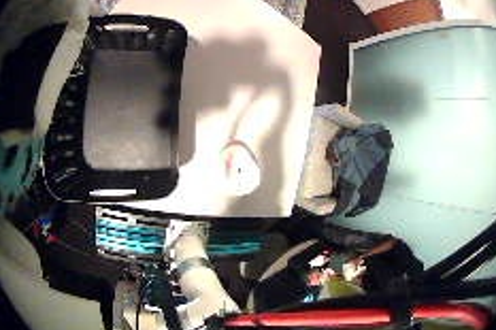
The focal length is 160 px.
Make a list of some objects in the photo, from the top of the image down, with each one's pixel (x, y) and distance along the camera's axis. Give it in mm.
1. dark blue cloth: [360, 156], 1269 mm
2. white round object: [241, 169], 397 mm
3. white chair: [316, 190], 1182 mm

